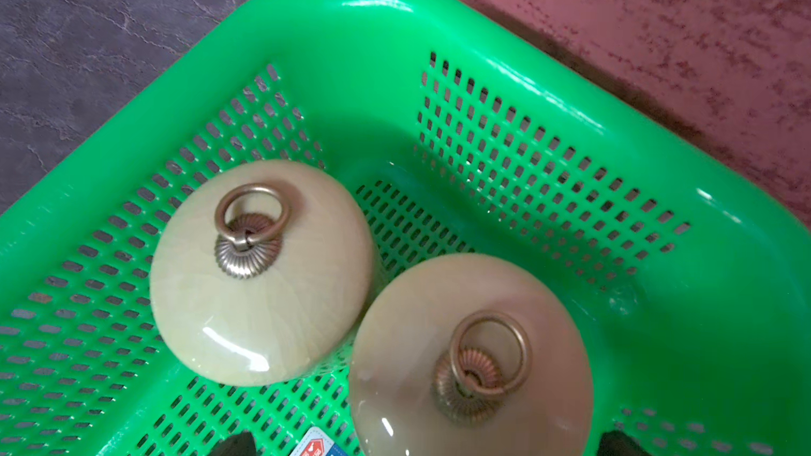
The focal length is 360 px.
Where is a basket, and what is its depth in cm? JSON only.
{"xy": [352, 75], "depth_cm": 18.6}
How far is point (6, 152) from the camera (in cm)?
25.4
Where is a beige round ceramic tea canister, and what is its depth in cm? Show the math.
Location: (262, 264)
Opposite edges: (187, 199), (335, 347)
Apparent size = √((335 − 187)² + (347 − 199)²) = 209 px
True size ≈ 7.9 cm
Depth = focal length × true size / apparent size = 360 × 7.9 / 209 = 13.6 cm
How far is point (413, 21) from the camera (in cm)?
16.0
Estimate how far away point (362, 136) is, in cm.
22.0
